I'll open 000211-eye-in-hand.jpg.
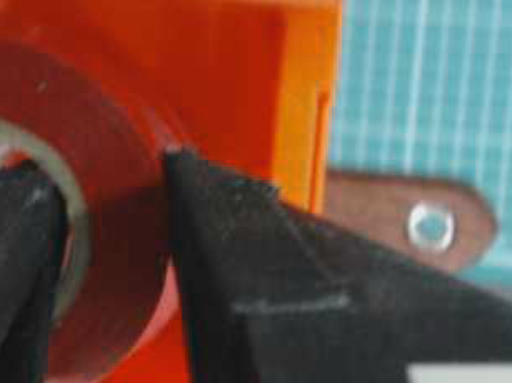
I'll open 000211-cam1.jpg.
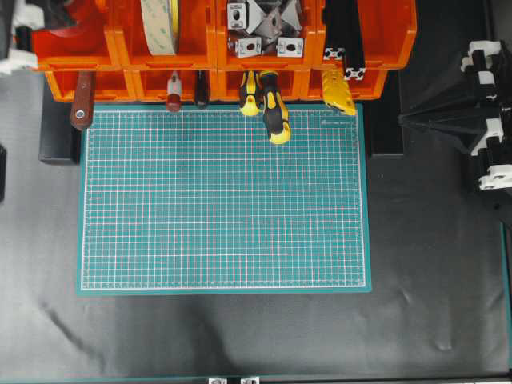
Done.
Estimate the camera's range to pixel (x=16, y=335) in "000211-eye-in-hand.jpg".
~125 mm
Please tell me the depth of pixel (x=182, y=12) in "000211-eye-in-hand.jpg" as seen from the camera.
~218 mm
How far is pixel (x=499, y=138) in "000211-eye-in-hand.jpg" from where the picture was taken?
~470 mm
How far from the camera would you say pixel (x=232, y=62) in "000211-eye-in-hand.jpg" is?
~219 mm
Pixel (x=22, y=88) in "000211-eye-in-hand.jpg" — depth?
~135 mm
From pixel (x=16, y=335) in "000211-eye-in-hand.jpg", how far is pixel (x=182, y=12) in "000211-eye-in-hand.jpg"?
~109 mm
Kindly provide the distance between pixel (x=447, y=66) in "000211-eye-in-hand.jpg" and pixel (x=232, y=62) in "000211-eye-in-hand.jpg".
~262 mm
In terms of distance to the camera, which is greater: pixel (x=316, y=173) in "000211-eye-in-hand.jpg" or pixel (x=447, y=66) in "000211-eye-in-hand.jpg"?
pixel (x=447, y=66) in "000211-eye-in-hand.jpg"
